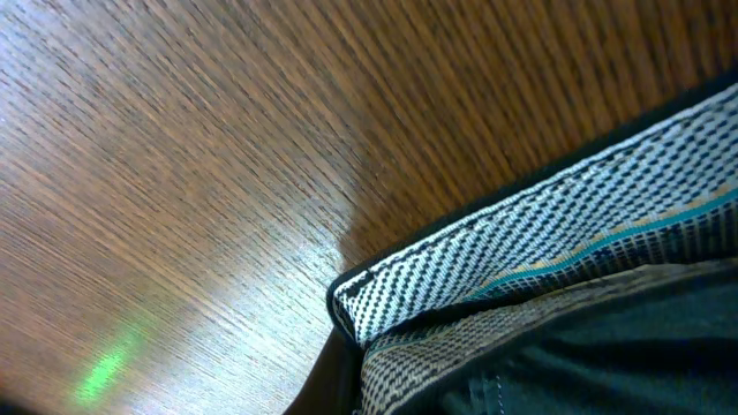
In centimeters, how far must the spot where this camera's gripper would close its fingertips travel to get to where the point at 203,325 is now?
4.6

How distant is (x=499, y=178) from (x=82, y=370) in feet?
0.485

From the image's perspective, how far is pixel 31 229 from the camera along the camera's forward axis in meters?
0.087

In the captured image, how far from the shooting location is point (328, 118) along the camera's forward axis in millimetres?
64

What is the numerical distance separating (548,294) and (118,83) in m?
0.094

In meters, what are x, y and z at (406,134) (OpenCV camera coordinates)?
(0.006, -0.013, 0.064)

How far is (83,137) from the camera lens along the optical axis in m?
0.070

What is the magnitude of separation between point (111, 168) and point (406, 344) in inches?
2.82

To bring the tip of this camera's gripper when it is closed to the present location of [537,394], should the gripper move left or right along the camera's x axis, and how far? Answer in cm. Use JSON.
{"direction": "right", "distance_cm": 4.0}

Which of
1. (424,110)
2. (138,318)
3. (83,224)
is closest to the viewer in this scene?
(424,110)

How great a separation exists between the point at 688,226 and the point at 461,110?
0.161ft

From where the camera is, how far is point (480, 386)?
8.4 cm

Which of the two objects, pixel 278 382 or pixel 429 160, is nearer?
pixel 429 160

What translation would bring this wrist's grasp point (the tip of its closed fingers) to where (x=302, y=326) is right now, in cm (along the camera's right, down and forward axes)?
(-1.7, -0.2, 0.4)

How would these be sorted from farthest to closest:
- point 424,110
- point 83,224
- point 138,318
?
point 138,318 → point 83,224 → point 424,110

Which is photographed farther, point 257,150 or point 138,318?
point 138,318

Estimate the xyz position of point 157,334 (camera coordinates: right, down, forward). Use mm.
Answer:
(-62, 37, 108)

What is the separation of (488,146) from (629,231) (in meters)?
0.034

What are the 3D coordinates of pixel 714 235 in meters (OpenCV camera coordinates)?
(0.064, 0.005, 0.069)

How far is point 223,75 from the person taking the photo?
0.200 feet

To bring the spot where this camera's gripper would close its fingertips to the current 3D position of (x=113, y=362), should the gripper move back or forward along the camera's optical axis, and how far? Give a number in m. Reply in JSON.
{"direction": "forward", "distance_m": 0.025}

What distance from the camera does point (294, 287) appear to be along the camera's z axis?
0.295ft

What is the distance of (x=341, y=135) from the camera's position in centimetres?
6.5

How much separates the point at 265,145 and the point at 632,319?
83mm

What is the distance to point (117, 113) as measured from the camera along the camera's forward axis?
2.63 inches

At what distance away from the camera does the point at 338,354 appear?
0.243 feet

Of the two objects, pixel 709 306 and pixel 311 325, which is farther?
pixel 311 325
